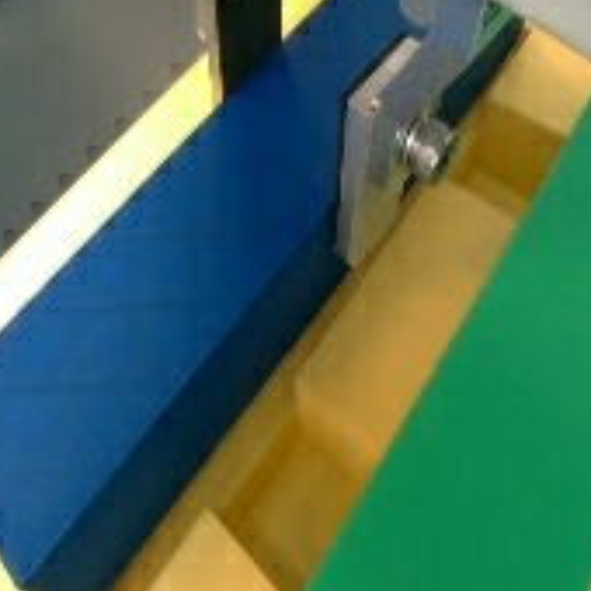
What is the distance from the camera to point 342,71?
6.13 inches

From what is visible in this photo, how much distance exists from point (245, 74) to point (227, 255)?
0.047 m

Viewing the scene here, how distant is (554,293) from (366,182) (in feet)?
0.142

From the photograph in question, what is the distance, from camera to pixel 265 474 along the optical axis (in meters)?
0.150

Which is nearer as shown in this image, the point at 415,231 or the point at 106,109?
the point at 415,231

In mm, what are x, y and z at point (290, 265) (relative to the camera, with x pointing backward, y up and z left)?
(-132, 5, 1)

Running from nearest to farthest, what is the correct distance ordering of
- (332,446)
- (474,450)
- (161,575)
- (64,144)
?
(474,450) < (161,575) < (332,446) < (64,144)

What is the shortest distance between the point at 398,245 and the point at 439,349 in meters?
0.028

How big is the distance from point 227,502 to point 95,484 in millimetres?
41

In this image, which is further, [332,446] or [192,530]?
[332,446]

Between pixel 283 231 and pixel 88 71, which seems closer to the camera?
pixel 283 231

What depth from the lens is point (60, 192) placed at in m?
0.260

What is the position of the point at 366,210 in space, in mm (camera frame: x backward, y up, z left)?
(-130, 15, -17)

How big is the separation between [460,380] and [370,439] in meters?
0.032

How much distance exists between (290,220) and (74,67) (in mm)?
228

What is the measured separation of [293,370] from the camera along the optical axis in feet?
0.493

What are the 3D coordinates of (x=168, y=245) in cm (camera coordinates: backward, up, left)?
(-13.2, 0.9, 3.1)

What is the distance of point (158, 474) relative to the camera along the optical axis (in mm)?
126

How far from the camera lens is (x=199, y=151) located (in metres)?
0.144

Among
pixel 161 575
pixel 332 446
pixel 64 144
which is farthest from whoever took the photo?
pixel 64 144

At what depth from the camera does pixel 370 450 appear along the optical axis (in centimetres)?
13.3

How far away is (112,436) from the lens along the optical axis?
11.1cm

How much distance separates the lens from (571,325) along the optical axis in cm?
11.2
